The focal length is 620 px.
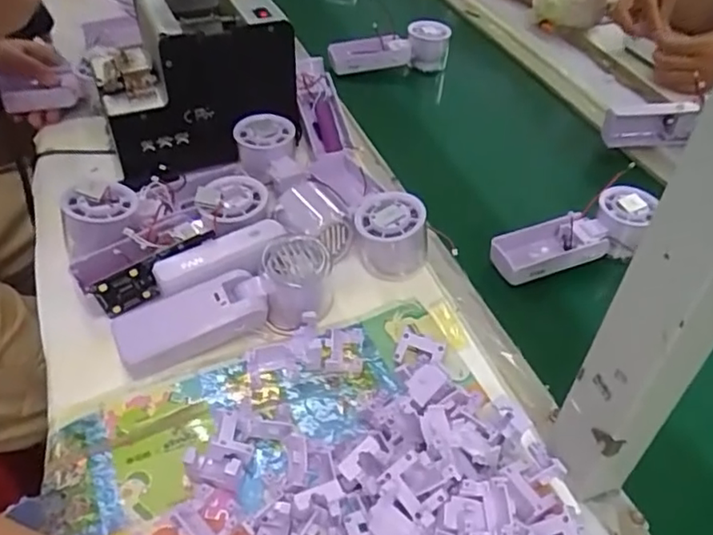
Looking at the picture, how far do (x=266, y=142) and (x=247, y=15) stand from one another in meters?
0.133

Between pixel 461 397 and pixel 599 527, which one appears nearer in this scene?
pixel 599 527

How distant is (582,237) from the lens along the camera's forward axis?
580 millimetres

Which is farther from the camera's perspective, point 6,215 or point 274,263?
point 6,215

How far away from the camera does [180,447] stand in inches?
16.65

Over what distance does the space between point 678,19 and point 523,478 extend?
76.2 centimetres

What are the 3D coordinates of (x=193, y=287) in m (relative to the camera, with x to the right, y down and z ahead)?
(-0.124, 0.015, 0.478)

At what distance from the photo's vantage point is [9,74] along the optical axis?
2.276 feet

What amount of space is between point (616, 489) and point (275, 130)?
1.416 ft

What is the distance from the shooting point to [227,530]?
37.9cm

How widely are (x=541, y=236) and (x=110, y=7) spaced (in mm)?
751

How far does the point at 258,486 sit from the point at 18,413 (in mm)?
486

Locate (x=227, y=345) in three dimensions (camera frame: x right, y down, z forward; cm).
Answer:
(-9.9, 6.0, 48.3)

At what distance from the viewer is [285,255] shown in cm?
49.3

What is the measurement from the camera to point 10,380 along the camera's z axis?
2.395 ft

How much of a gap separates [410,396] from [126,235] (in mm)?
268

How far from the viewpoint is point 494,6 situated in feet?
3.678

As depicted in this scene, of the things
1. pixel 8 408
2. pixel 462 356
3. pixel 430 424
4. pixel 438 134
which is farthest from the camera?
pixel 438 134

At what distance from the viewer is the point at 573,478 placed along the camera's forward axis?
0.400m

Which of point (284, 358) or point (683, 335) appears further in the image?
point (284, 358)

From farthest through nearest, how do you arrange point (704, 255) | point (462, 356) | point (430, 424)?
point (462, 356), point (430, 424), point (704, 255)

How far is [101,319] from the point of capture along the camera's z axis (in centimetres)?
50.2

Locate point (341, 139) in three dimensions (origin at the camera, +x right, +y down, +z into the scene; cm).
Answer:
(-1.6, -13.8, 67.1)
